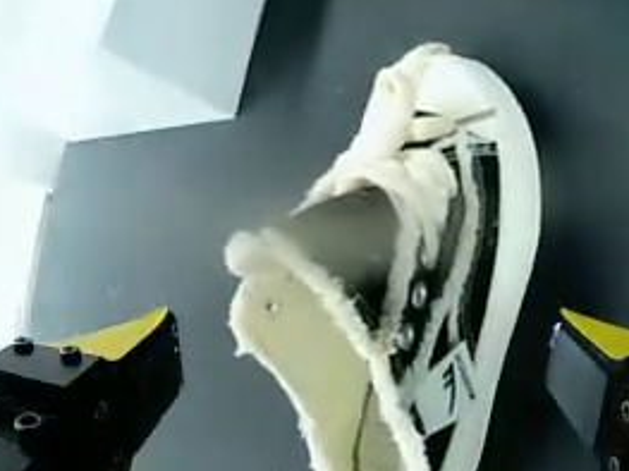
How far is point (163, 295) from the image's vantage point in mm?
441

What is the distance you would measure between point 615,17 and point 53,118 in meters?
0.582

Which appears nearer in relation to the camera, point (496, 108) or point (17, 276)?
point (496, 108)

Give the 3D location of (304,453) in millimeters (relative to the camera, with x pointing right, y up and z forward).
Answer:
(-9, -145, 314)

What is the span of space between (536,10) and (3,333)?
4.472 feet

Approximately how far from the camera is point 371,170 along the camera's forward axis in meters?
0.212

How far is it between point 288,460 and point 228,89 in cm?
29.8

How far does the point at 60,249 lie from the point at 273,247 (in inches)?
21.28

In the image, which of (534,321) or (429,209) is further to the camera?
(534,321)

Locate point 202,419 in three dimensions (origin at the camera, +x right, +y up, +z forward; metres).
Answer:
(-0.091, -0.150, 0.381)

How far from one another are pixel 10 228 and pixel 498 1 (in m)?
1.343

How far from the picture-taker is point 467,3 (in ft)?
0.970

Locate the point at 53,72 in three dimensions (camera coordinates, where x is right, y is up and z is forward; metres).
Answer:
(-0.233, 0.131, 0.386)

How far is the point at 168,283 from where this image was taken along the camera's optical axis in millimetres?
440

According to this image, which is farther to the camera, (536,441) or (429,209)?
(536,441)

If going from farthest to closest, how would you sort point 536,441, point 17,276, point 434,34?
1. point 17,276
2. point 434,34
3. point 536,441

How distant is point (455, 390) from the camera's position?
0.209 m

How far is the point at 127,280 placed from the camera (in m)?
0.486

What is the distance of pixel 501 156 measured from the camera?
0.225m

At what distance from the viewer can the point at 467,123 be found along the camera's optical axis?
0.735 feet

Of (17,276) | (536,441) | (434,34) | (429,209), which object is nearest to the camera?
(429,209)

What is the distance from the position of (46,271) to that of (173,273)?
1.055ft

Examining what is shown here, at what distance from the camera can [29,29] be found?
0.572 m
